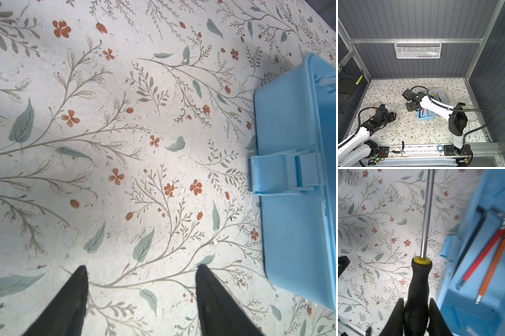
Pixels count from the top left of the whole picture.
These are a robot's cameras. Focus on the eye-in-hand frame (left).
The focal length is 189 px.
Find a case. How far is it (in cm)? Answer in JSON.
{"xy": [294, 232], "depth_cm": 20.8}
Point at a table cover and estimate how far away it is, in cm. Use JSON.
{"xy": [75, 145], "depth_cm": 16.4}
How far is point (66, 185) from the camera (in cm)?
15.7
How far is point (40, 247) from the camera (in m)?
0.143
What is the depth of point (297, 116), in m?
0.216
